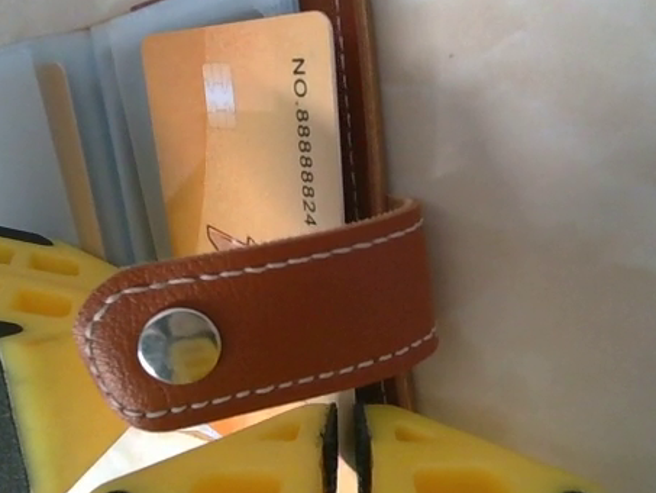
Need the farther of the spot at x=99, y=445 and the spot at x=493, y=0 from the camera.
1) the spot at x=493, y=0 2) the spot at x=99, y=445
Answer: 2
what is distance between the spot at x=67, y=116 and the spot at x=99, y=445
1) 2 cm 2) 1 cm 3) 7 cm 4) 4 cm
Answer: 3
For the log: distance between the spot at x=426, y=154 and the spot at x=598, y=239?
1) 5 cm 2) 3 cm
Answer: 2
